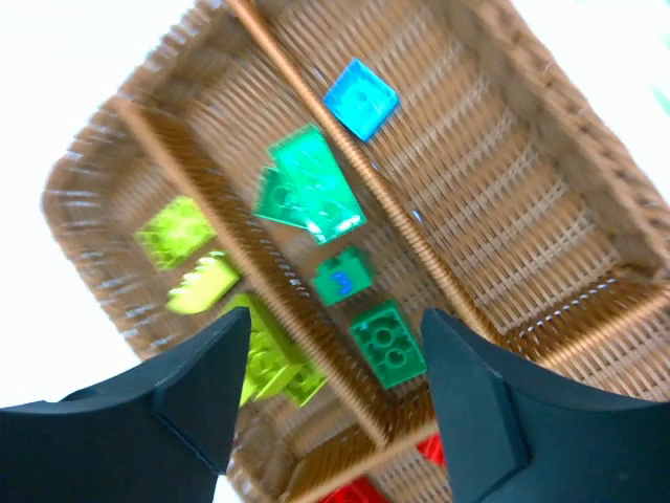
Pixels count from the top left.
Input: For this image, determine the depth of the spot at pixel [460, 415]. (Unit: millimetres)
Output: 103mm
Input: Could you estimate how far the spot at pixel [324, 319] is from the camera in millimetres?
Output: 275mm
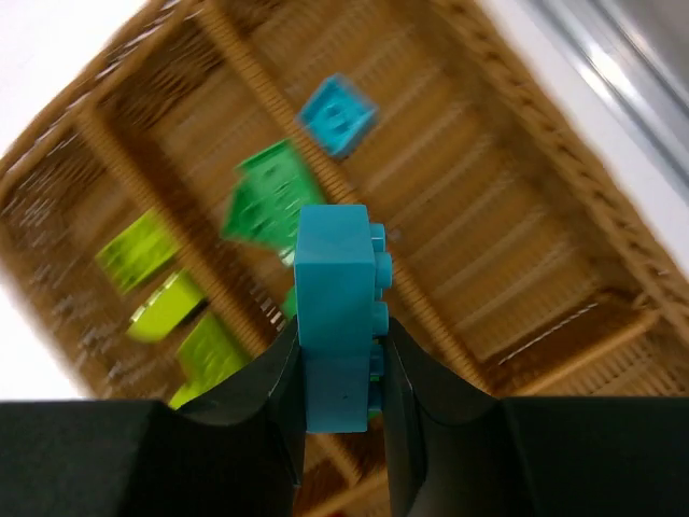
Input: For this image, determine the depth of the spot at pixel [420, 499]. (Unit: millimetres)
Output: 66mm
Input: Could you estimate how far the spot at pixel [364, 182] is from the camera in millimetres?
Output: 259mm
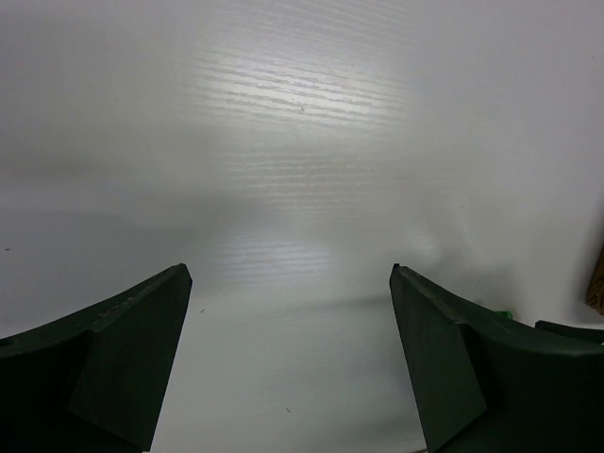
Input: For this image, determine the depth of the spot at pixel [553, 255]. (Unit: millimetres)
Output: 345mm
Input: Could you estimate how far the spot at pixel [308, 185] is from the camera in millimetres?
Output: 231mm
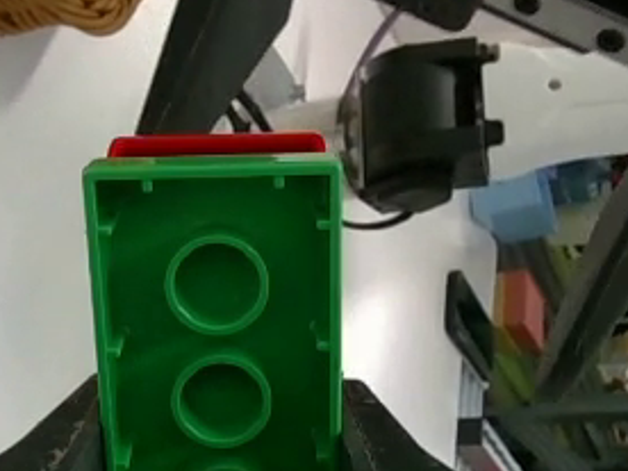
Input: For this image, determine the depth of the spot at pixel [249, 267]. (Unit: millimetres)
Output: 118mm
Input: Could you estimate how far the spot at pixel [117, 42] is from the camera in millimetres?
Output: 480mm
